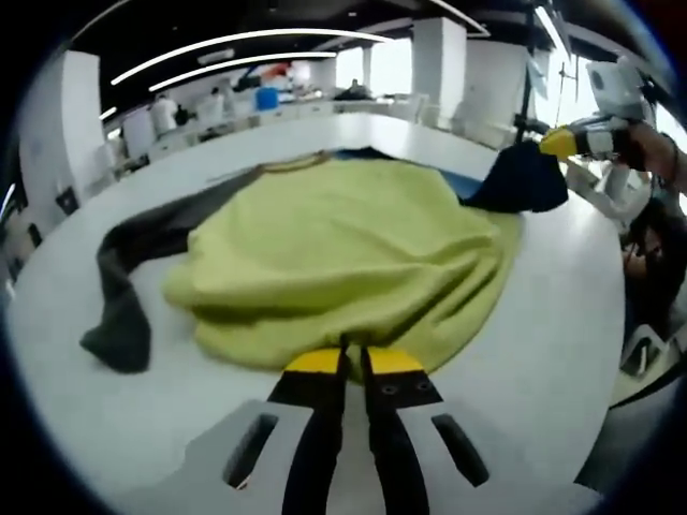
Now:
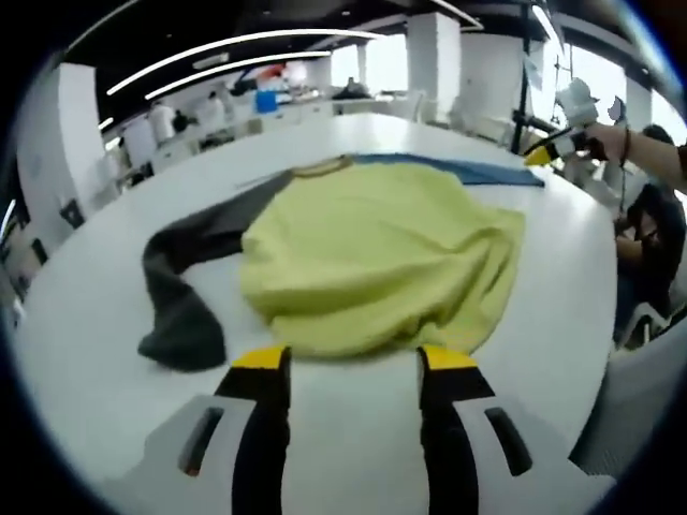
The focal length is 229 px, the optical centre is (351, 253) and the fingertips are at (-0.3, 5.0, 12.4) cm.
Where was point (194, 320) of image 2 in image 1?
[126, 319]
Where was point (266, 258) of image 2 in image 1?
[203, 258]
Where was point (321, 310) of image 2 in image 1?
[254, 317]
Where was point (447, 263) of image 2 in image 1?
[416, 271]
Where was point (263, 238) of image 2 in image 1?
[207, 237]
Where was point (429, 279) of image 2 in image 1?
[391, 288]
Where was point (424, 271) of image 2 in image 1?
[385, 280]
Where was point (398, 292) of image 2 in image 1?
[350, 301]
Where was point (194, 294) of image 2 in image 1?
[132, 292]
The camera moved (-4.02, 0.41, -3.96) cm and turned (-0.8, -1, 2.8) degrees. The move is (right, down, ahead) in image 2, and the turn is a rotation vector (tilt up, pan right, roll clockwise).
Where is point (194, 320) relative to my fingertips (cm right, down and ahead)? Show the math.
In image 1: (126, 319)
Lens distortion: too large to triangulate
Estimated depth ≈ 15.4 cm
Right of the camera ≈ -13.2 cm
Down from the camera ≈ 5.7 cm
Offset = (right, down, depth) − fingertips = (-13.2, 5.7, 15.4) − (-0.3, 5.0, 12.4) = (-12.9, 0.7, 3.0) cm
If I closed now, would that point be between the fingertips? no
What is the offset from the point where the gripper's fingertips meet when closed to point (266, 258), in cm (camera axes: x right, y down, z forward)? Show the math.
In image 1: (203, 258)
Lens distortion: too large to triangulate
Estimated depth ≈ 20.3 cm
Right of the camera ≈ -7.9 cm
Down from the camera ≈ 0.5 cm
Offset = (right, down, depth) − fingertips = (-7.9, 0.5, 20.3) − (-0.3, 5.0, 12.4) = (-7.6, -4.5, 7.9) cm
If I closed now, would that point be between the fingertips? no
